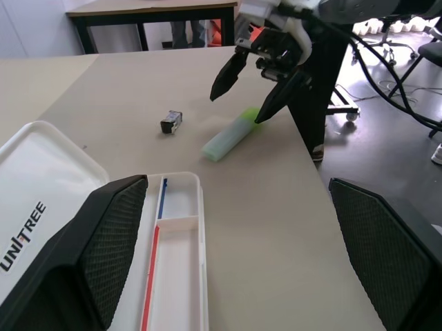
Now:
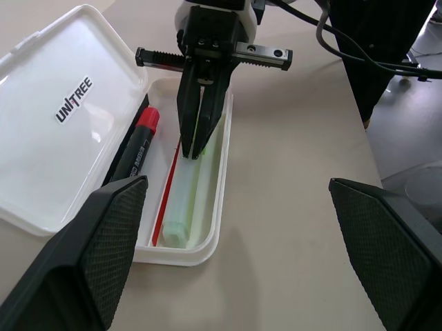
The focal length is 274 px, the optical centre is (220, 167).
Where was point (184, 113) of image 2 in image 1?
moved
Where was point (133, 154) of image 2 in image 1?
hidden
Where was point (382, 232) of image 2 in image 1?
on the gripper
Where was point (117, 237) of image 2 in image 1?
on the gripper
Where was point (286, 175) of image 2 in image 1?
[263, 279]
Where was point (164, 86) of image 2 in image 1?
hidden
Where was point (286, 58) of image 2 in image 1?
moved
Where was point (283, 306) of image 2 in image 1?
out of view
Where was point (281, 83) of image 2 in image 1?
[242, 169]
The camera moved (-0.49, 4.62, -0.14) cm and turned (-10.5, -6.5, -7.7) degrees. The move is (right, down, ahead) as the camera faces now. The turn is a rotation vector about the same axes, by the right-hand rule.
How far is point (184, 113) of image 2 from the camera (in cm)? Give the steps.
Match in image 1: it moved, so can't triangulate
Depth ≈ 19.4 cm
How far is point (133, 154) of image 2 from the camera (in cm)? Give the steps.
Match in image 1: hidden, so can't triangulate
Depth ≈ 22.4 cm
